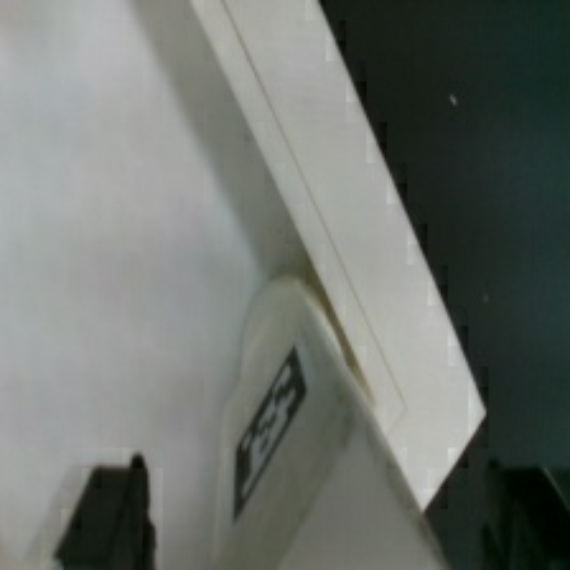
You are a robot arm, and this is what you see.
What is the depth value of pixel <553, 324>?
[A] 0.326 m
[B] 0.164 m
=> [B]
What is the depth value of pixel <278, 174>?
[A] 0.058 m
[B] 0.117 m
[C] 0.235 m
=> [B]
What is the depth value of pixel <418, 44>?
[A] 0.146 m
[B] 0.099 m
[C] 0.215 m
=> [A]
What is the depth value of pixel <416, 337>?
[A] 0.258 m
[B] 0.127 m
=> [B]
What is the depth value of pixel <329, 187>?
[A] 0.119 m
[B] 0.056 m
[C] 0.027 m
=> [A]
